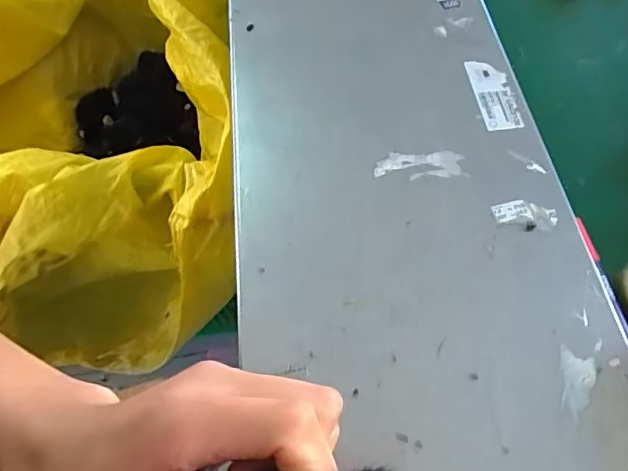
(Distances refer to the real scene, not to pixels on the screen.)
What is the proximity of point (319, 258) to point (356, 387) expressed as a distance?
89mm

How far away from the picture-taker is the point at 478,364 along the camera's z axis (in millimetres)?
312

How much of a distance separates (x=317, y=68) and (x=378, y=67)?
0.057 meters

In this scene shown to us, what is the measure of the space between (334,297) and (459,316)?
8.1 cm

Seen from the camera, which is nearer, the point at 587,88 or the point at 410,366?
the point at 410,366

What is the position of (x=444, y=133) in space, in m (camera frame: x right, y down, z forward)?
(0.105, -0.082, 0.403)

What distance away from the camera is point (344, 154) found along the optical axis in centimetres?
40.9

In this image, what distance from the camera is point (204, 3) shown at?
75.0 cm

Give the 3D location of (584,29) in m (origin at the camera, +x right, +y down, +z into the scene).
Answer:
(0.269, -0.206, 0.474)

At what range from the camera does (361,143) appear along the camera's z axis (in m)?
0.410

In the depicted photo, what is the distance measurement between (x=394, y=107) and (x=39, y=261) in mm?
419

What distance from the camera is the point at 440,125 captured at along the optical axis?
40.9 cm

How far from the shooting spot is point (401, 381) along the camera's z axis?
1.034 ft

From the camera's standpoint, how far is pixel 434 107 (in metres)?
0.422

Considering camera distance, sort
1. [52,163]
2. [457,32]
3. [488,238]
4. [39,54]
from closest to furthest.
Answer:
1. [488,238]
2. [457,32]
3. [52,163]
4. [39,54]

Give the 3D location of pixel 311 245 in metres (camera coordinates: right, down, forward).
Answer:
(0.000, 0.006, 0.365)

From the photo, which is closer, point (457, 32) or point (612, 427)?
point (612, 427)

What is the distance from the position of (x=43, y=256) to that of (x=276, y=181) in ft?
1.086

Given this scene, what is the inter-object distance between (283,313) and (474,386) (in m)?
0.127

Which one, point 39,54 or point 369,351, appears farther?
point 39,54

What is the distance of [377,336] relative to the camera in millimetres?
328

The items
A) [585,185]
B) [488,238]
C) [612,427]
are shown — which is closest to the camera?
[612,427]

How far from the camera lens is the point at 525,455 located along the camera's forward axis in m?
0.286
